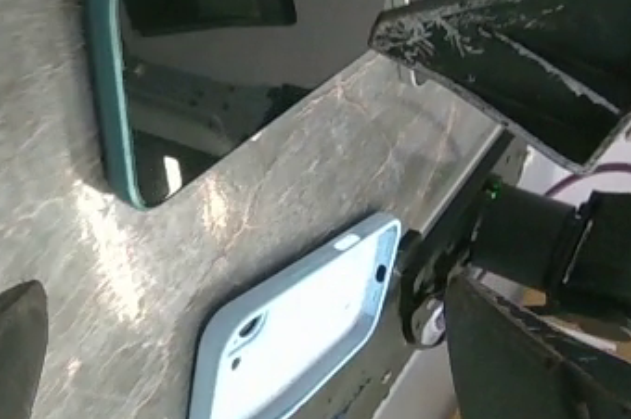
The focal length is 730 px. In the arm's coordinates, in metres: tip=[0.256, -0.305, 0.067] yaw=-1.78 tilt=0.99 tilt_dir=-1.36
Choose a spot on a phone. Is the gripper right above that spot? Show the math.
Phone: at (223, 13)
Where the gripper would land: (48, 208)
Gap right in the picture: about 0.059 m
Gap up in the picture: about 0.037 m
Picture right, in the arm's axes = (cos(yaw), sin(yaw)) = (cos(-1.78), sin(-1.78)) = (-0.208, -0.978)
Picture up, in the arm's axes = (-sin(yaw), cos(yaw)) = (0.978, -0.208)
Move = gap right * picture right + gap up * picture up = 0.059 * (-0.208, -0.978) + 0.037 * (0.978, -0.208) = (0.024, -0.065) m
Target = tip + move = (0.256, -0.305) + (0.024, -0.065) = (0.280, -0.370) m
Length of the move = sqrt(0.024^2 + (-0.065)^2) = 0.069 m
Lined up (within 0.02 m)? 0.069 >= 0.02, so no
